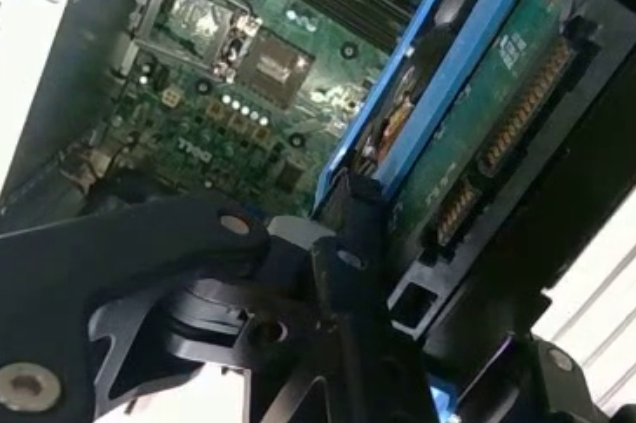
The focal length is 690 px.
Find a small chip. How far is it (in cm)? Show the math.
Location: (276, 68)
Opposite edges: (246, 54), (302, 85)
Size in pixels = sqrt((302 - 246)**2 + (85 - 54)**2) = 64 px
Actual size ~ 4.3 cm
Depth = focal length * actual size / size in pixels = 690 * 4.3 / 64 = 46.4 cm
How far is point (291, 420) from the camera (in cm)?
9.6
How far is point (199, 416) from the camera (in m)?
0.670
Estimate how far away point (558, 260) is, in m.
0.128
